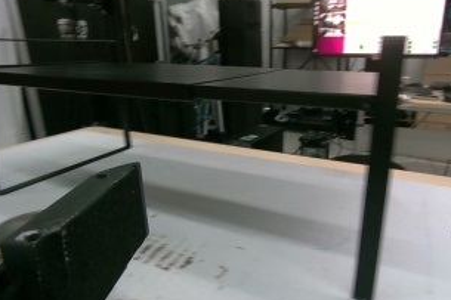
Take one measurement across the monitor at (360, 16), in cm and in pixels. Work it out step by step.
Actual size ≈ 59.1 cm
Opposite edges: (314, 16), (442, 16)
Size in the image = 442 − 314 = 128 px
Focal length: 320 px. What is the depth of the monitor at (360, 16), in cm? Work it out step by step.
Distance = focal length × actual size ÷ size in the image = 320 × 59.1 ÷ 128 = 147.8 cm
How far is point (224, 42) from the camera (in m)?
2.496
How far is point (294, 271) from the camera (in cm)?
26.2
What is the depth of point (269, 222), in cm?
33.5
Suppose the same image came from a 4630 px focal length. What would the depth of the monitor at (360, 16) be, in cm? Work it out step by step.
Distance = focal length × actual size ÷ size in the image = 4630 × 59.1 ÷ 128 = 2137.8 cm
